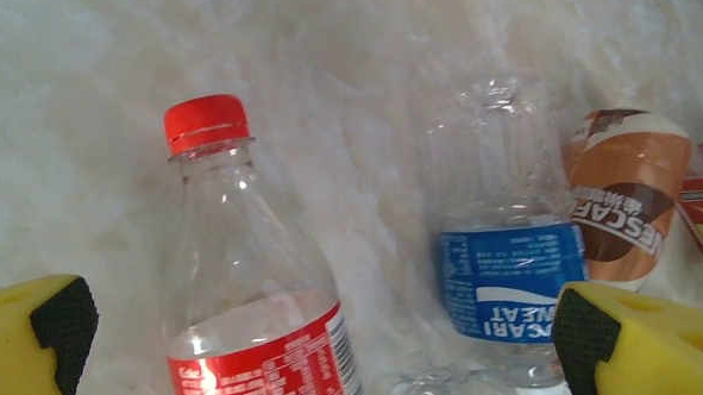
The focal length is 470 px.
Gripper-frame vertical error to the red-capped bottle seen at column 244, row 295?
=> 45 mm down
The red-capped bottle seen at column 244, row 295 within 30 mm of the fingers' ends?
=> no
